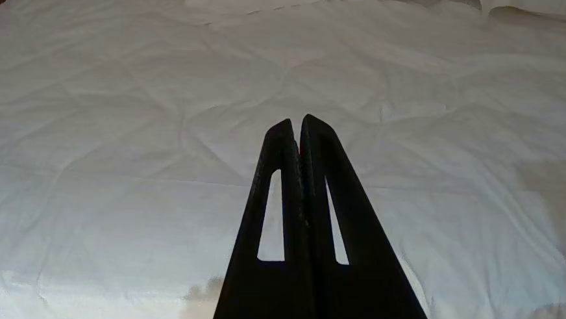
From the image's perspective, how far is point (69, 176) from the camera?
56.6 cm

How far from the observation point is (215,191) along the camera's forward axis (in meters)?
0.550

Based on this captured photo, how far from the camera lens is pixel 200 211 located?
1.735 feet

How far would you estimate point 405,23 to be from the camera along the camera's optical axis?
856mm

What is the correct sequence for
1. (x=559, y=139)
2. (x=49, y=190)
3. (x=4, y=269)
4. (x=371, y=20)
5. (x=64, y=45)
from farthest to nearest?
(x=371, y=20), (x=64, y=45), (x=559, y=139), (x=49, y=190), (x=4, y=269)

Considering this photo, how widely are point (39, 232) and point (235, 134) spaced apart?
289mm

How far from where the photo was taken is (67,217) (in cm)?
52.5

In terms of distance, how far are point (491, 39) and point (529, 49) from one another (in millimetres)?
67

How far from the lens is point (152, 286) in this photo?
19.07 inches

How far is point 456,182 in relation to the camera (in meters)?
0.566

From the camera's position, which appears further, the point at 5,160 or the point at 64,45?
the point at 64,45

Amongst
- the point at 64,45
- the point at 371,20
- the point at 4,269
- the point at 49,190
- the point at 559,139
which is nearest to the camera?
the point at 4,269

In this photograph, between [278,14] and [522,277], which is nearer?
[522,277]

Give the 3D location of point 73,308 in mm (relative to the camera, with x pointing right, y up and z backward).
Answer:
(-253, -178, -495)

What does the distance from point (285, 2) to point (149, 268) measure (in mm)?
648

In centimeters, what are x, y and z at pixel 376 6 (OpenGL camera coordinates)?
(19.5, 32.2, -90.3)

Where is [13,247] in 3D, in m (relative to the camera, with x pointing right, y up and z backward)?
(-0.333, -0.109, -0.503)

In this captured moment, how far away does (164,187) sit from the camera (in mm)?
554

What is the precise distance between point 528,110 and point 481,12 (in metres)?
0.303

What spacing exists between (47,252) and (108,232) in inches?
2.95

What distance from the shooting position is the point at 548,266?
0.498 metres

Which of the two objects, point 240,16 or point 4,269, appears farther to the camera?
point 240,16

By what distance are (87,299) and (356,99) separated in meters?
0.479
